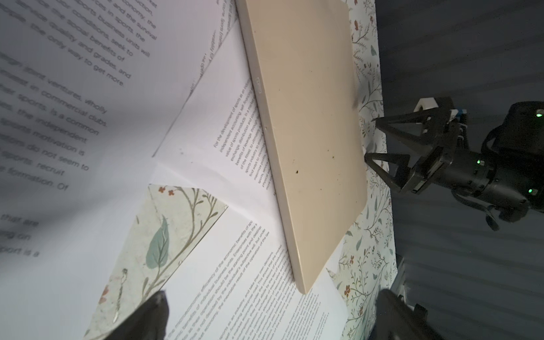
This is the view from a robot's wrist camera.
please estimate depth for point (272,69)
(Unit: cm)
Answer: I'd estimate 21.9 centimeters.
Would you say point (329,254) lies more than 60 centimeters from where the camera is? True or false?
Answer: false
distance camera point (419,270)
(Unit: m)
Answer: Close to 0.584 meters.
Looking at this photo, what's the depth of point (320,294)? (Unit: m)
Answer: About 0.297 meters from the camera.
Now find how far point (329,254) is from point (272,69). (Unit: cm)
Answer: 22.7 centimeters or so.
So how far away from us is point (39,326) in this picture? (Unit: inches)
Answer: Around 4.2 inches.
